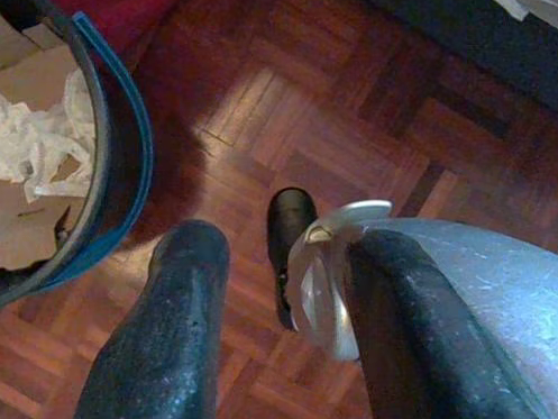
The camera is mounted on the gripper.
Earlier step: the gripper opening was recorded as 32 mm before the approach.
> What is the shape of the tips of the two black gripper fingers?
The tips of the gripper fingers are rounded.
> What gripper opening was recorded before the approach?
The recorded gripper opening was 32 mm.
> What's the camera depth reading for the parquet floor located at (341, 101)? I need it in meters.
0.640 metres from the camera.
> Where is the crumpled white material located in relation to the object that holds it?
The crumpled white material is in the dark round container with a blue band.
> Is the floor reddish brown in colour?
Yes, the floor is reddish brown.
